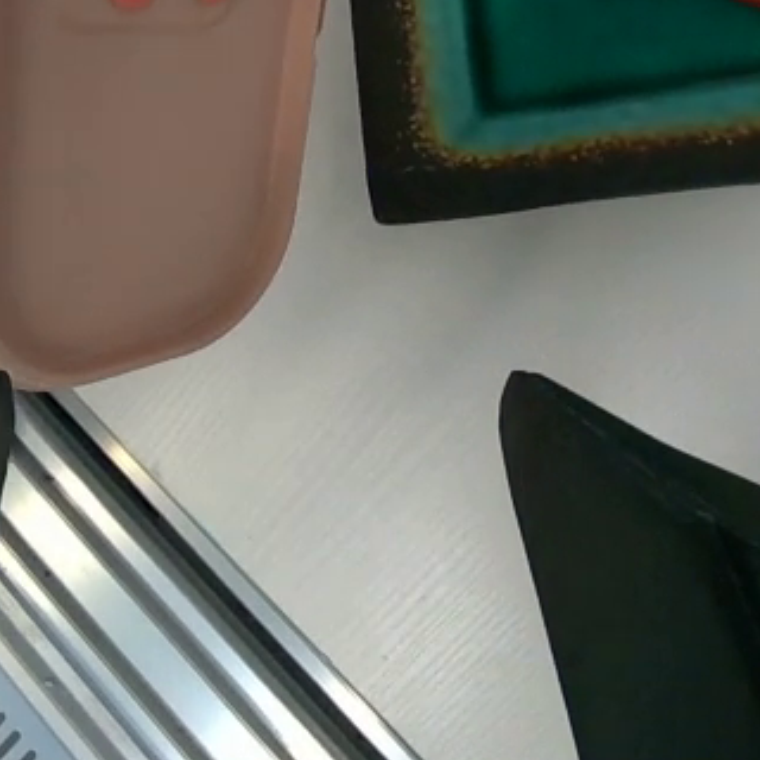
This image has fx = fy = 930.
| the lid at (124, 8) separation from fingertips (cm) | 8.9 |
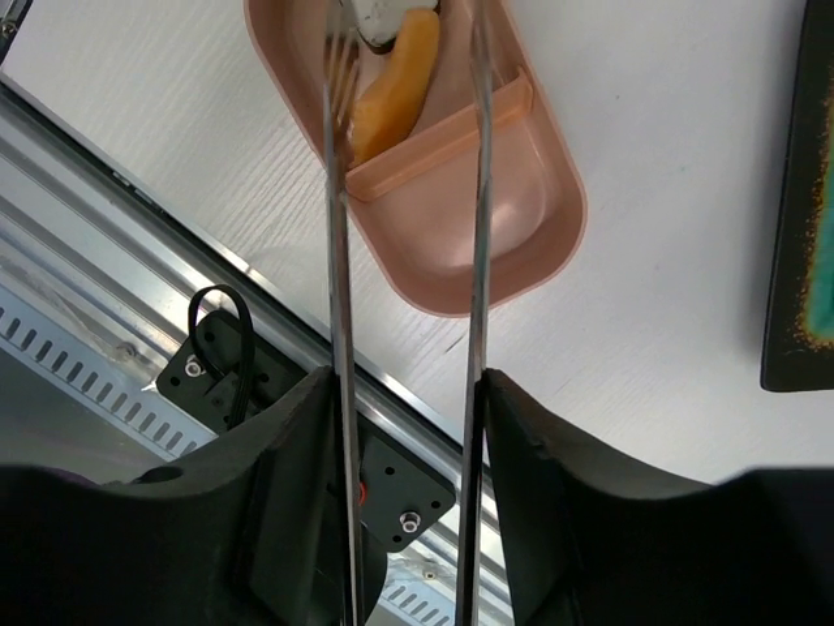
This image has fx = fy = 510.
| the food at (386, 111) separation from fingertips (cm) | 15.4 |
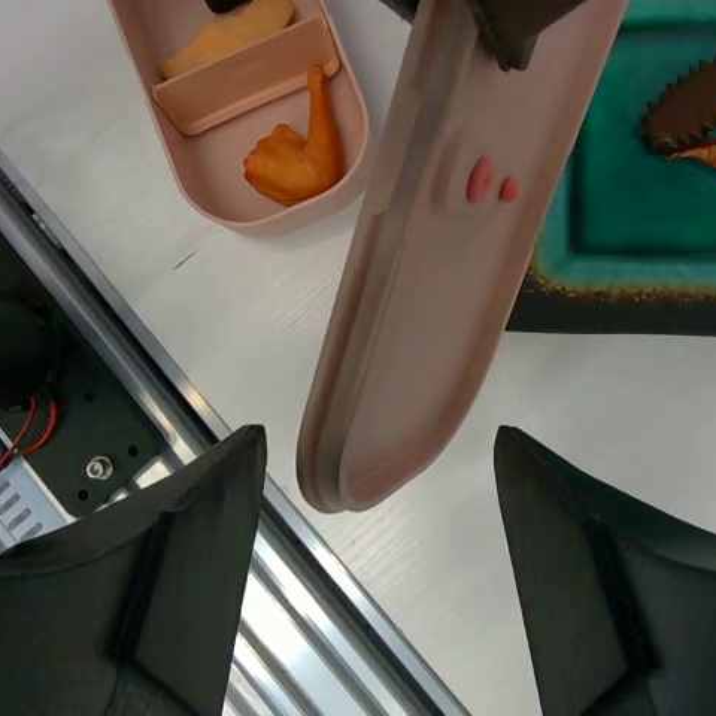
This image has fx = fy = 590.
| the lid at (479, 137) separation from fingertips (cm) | 7.6 |
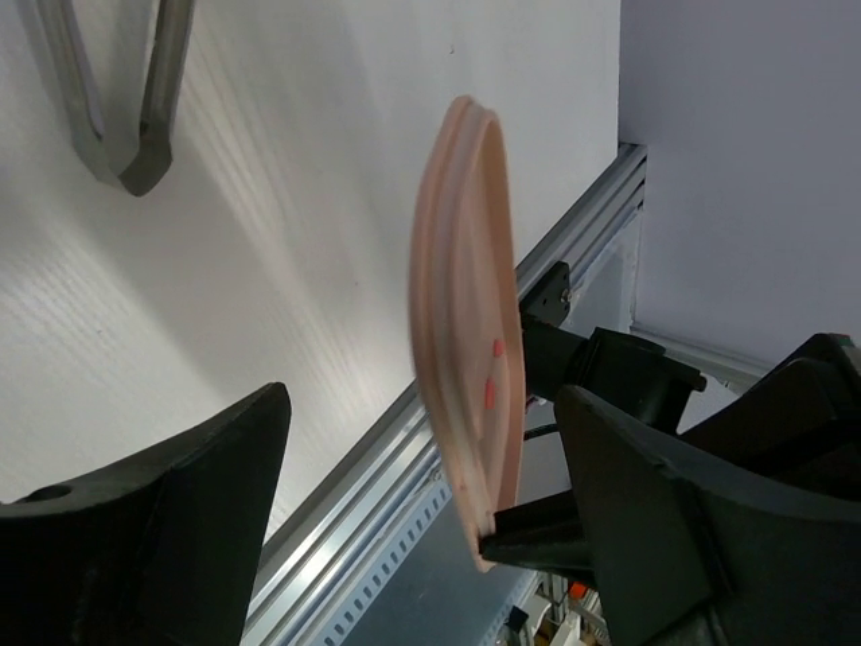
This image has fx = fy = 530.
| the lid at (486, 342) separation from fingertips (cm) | 4.6 |
